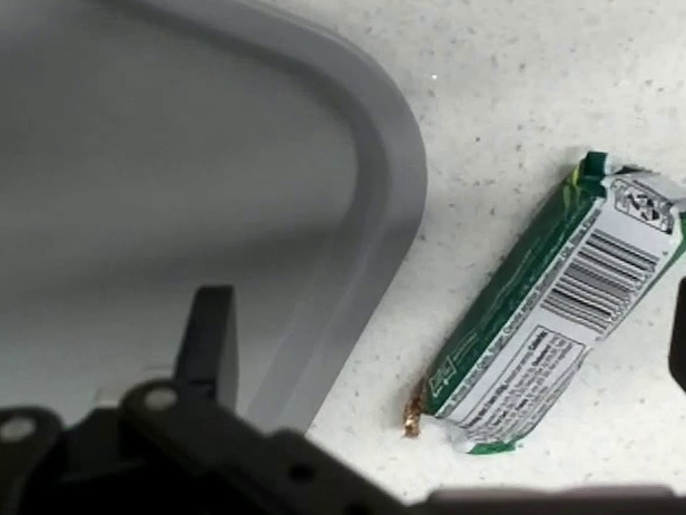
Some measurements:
(1) Does the green-and-white wrapped bar measure less than 0.03 metres from side to side? Answer in JSON.
Solution: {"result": false}
(2) Next: overall length of the green-and-white wrapped bar. (Unit: m) Answer in JSON.
Solution: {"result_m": 0.113}
